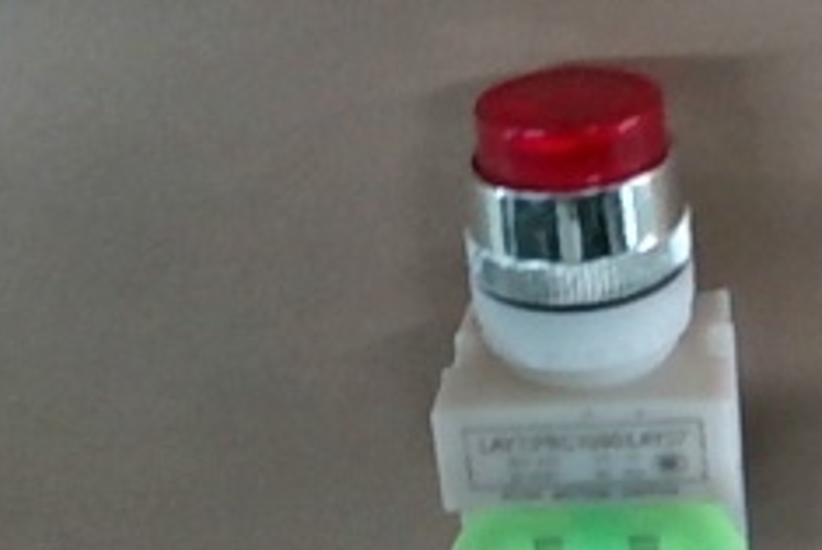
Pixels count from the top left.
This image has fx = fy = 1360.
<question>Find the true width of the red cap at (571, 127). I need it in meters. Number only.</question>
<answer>0.022</answer>
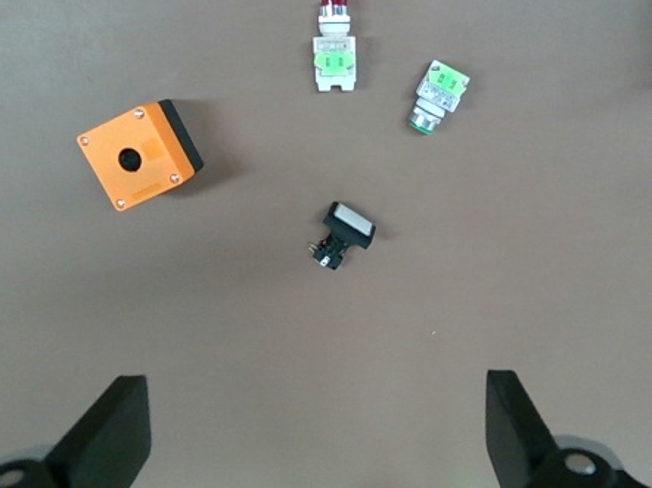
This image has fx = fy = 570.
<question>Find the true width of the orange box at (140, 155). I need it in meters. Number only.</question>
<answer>0.088</answer>
